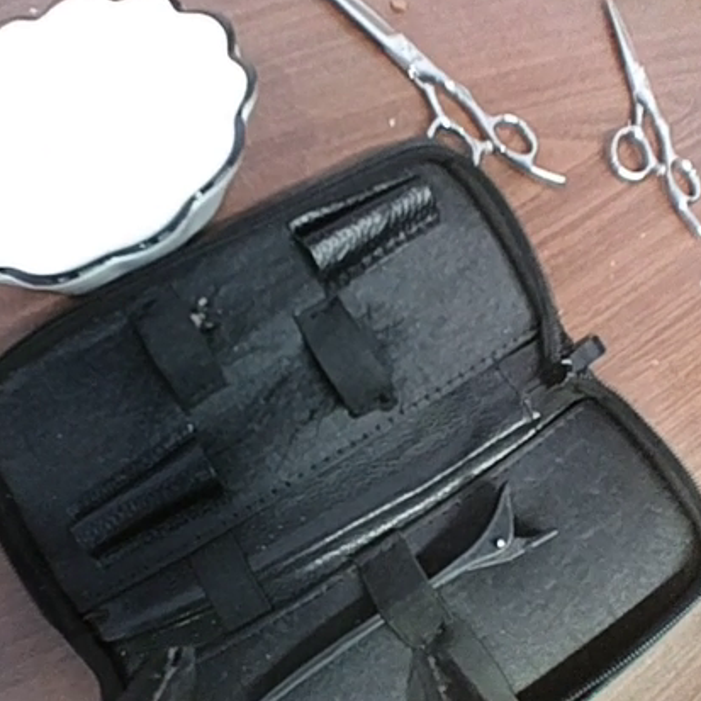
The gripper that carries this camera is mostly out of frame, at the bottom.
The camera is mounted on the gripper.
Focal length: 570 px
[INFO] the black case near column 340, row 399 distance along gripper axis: 11.2 centimetres
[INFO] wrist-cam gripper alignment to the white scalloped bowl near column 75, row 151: 8.1 centimetres left / 8.6 centimetres up
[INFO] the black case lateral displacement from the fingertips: 1.3 centimetres right
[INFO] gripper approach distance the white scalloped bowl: 13.5 centimetres
